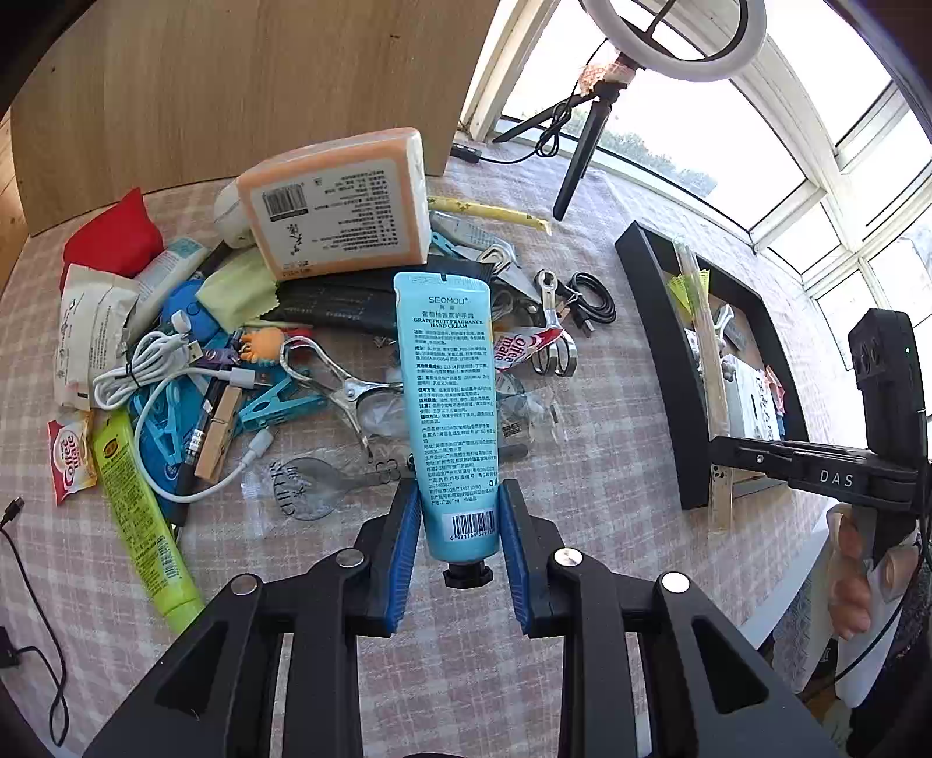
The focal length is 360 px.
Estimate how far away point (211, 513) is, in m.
0.165
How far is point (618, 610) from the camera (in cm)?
5.8
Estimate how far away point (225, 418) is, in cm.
17.4
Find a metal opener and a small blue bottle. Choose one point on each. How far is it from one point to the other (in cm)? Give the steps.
Metal opener: pixel (348, 396), depth ≈ 18.7 cm
Small blue bottle: pixel (444, 311), depth ≈ 12.2 cm
Difference across the image ≈ 6.3 cm
Depth difference = 18.7 - 12.2 = 6.5 cm
Total distance = √(difference across the image² + depth difference²) = √(6.3² + 6.5²) = 9.1 cm
